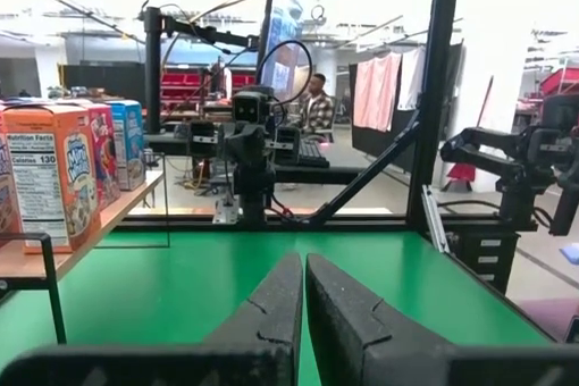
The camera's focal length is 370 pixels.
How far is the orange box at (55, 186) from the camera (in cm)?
30.8
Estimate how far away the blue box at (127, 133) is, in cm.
52.0
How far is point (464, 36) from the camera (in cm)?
394.4
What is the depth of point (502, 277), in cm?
83.4
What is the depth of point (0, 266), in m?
0.295
